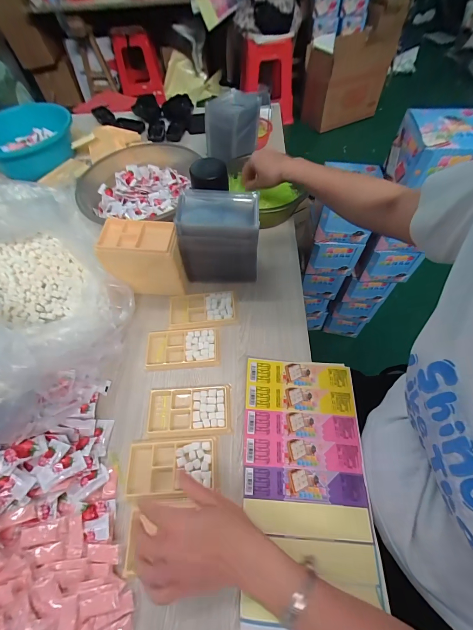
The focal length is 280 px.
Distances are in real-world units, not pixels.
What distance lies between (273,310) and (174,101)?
0.959 metres

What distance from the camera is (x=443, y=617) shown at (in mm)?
316

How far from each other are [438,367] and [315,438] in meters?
0.218

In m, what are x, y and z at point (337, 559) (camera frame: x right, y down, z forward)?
(0.126, 0.307, 0.332)

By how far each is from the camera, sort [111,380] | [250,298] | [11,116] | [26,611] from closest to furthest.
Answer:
[26,611] → [111,380] → [250,298] → [11,116]

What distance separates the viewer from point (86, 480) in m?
0.386

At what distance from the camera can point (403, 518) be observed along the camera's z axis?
331 millimetres

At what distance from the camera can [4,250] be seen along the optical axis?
569mm

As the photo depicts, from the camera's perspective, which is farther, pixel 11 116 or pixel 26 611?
pixel 11 116

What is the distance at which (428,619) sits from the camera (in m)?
0.325

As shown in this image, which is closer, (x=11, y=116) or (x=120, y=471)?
(x=120, y=471)

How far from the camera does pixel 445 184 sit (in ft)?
1.009

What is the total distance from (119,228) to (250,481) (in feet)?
1.552

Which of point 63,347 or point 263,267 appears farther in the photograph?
point 263,267

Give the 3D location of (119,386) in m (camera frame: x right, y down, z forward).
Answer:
(-0.208, 0.129, 0.480)

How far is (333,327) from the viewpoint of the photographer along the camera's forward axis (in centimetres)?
121.9

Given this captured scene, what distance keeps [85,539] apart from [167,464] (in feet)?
0.429

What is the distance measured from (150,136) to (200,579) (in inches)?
43.30

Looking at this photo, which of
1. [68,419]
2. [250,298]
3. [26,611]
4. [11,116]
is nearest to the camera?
[26,611]

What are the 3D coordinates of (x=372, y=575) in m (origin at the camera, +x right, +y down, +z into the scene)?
(0.168, 0.324, 0.327)

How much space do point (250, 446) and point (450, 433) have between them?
0.255 m

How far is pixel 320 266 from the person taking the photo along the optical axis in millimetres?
889

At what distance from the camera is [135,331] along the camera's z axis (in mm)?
535
